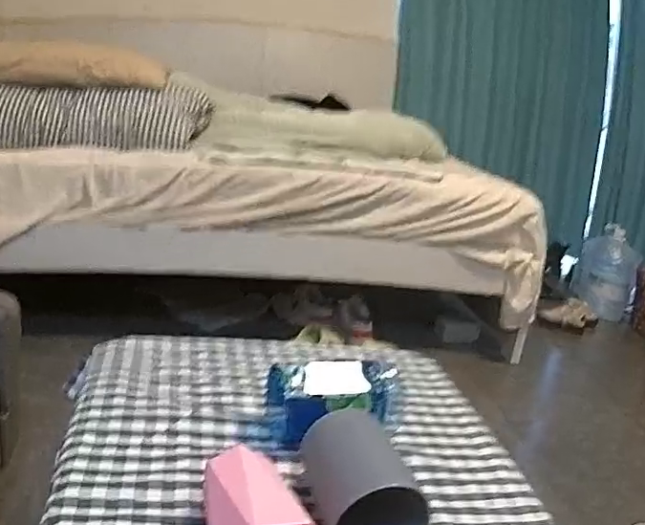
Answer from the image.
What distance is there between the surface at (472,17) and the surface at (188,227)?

I get 2.48 m.

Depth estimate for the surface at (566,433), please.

I'd estimate 1.63 m.

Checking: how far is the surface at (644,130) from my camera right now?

It's roughly 3.35 m from the lens.

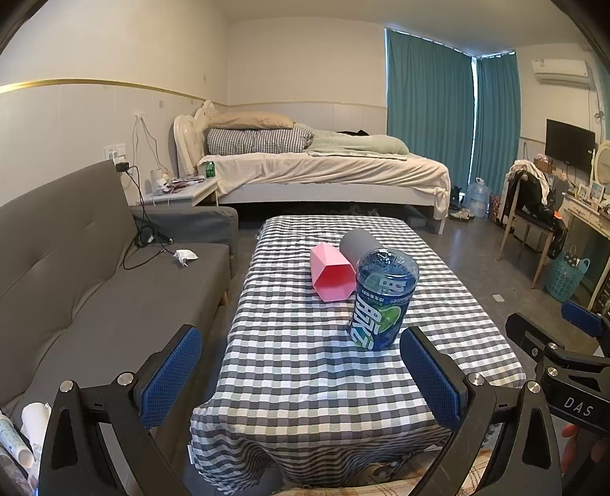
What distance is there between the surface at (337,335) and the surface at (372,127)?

I get 3.22 m.

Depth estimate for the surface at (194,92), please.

I'd estimate 1.69 m.

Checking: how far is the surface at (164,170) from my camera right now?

It's roughly 1.41 m from the lens.

